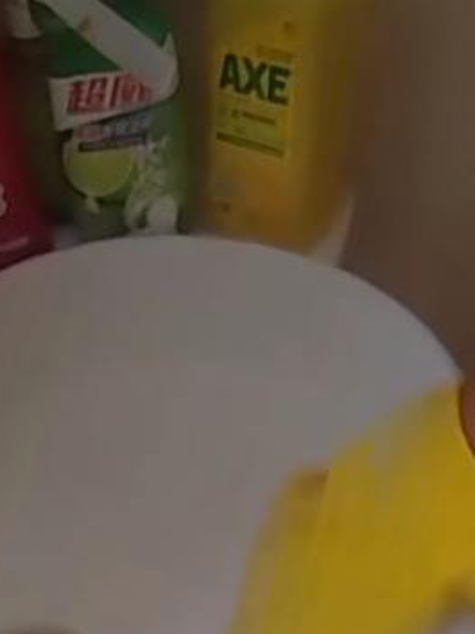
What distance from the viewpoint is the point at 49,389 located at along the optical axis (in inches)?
24.01

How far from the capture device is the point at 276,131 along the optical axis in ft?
2.073

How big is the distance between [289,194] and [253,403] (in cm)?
14.0

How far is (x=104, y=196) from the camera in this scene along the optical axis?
64.8cm

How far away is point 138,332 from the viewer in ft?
2.053

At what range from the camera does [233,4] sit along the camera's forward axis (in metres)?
0.593

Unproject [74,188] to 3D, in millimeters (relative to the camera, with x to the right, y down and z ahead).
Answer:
(-108, -85, 660)

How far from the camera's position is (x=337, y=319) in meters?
0.620

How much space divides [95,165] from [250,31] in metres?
0.127

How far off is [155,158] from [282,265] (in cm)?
10.4

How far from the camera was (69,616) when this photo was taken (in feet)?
1.866

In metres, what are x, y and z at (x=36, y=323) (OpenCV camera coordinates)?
(-0.124, 0.004, 0.615)

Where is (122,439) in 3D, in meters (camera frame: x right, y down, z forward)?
(-0.071, 0.076, 0.614)

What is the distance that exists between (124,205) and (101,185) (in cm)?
2.1

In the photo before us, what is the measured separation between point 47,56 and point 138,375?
20.9 centimetres

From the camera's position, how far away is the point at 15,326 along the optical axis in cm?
61.1

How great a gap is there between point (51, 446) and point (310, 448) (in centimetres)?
15.8

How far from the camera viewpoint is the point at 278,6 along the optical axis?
22.88 inches
